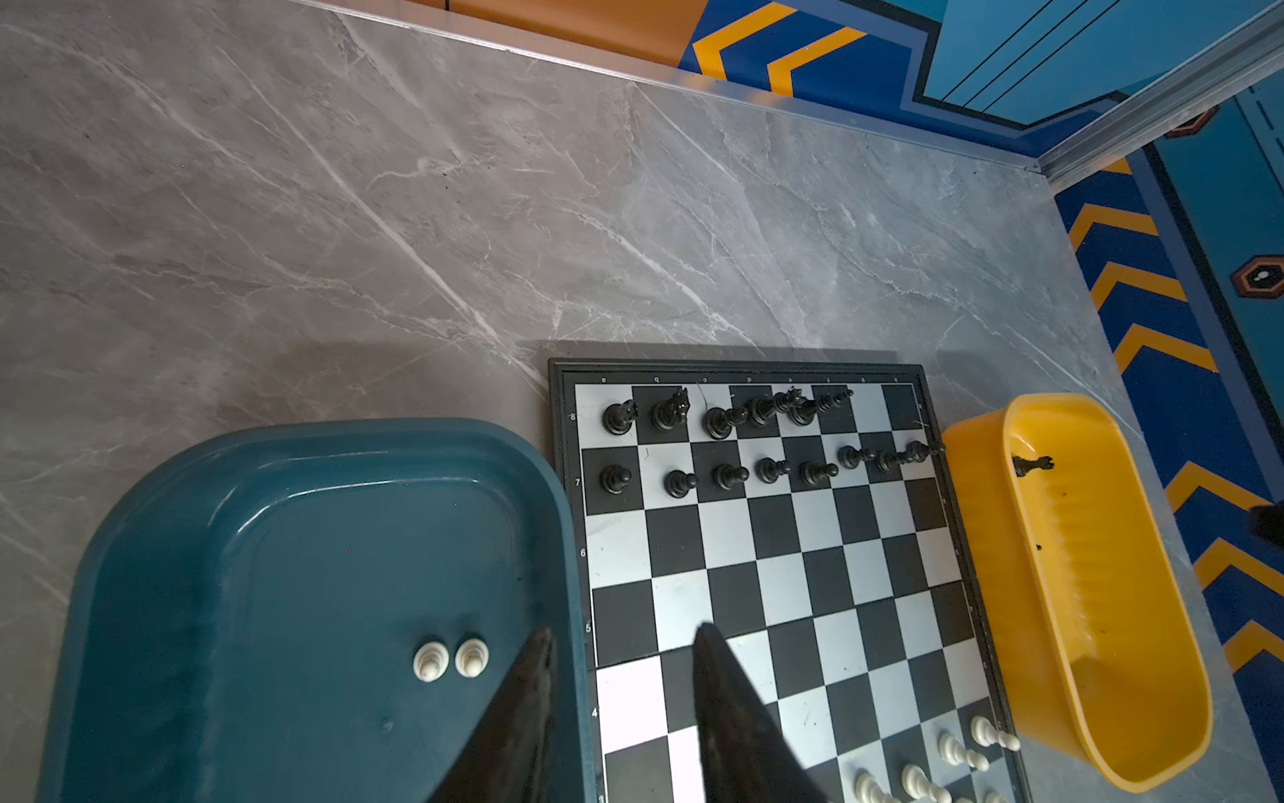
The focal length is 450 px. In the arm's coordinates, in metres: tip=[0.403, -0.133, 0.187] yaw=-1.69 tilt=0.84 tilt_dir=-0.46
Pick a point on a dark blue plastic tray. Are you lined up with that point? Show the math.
Dark blue plastic tray: at (309, 547)
Spot straight below the gripper: (514, 591)
Error right in the picture ≈ -0.098 m
Error up in the picture ≈ 0.021 m
Picture right, in the arm's axes = (cos(yaw), sin(yaw)) = (cos(-1.69), sin(-1.69)) = (-0.119, -0.993)
Picture up, in the arm's axes = (-sin(yaw), cos(yaw)) = (0.993, -0.119)
Move = error right * picture right + error up * picture up = -0.098 * (-0.119, -0.993) + 0.021 * (0.993, -0.119) = (0.033, 0.095) m
New position = tip + move = (0.403, -0.133) + (0.033, 0.095) = (0.436, -0.038) m
Distance to move = sqrt(0.033^2 + 0.095^2) = 0.101 m
Lined up (within 0.02 m)? 0.101 >= 0.02, so no
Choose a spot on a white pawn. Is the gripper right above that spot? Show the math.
White pawn: at (987, 734)
Spot straight below the gripper: (514, 591)
Error right in the picture ≈ 0.312 m
Error up in the picture ≈ -0.093 m
Picture right, in the arm's axes = (cos(yaw), sin(yaw)) = (cos(-1.69), sin(-1.69)) = (-0.119, -0.993)
Picture up, in the arm's axes = (-sin(yaw), cos(yaw)) = (0.993, -0.119)
Move = error right * picture right + error up * picture up = 0.312 * (-0.119, -0.993) + (-0.093) * (0.993, -0.119) = (-0.129, -0.299) m
New position = tip + move = (0.403, -0.133) + (-0.129, -0.299) = (0.274, -0.432) m
Distance to move = sqrt((-0.129)^2 + (-0.299)^2) = 0.326 m
Lined up (within 0.02 m)? 0.326 >= 0.02, so no
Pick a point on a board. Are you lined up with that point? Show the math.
Board: at (831, 578)
Spot straight below the gripper: (514, 591)
Error right in the picture ≈ 0.202 m
Error up in the picture ≈ 0.001 m
Picture right, in the arm's axes = (cos(yaw), sin(yaw)) = (cos(-1.69), sin(-1.69)) = (-0.119, -0.993)
Picture up, in the arm's axes = (-sin(yaw), cos(yaw)) = (0.993, -0.119)
Move = error right * picture right + error up * picture up = 0.202 * (-0.119, -0.993) + 0.001 * (0.993, -0.119) = (-0.023, -0.201) m
New position = tip + move = (0.403, -0.133) + (-0.023, -0.201) = (0.380, -0.334) m
Distance to move = sqrt((-0.023)^2 + (-0.201)^2) = 0.202 m
Lined up (within 0.02 m)? 0.202 >= 0.02, so no
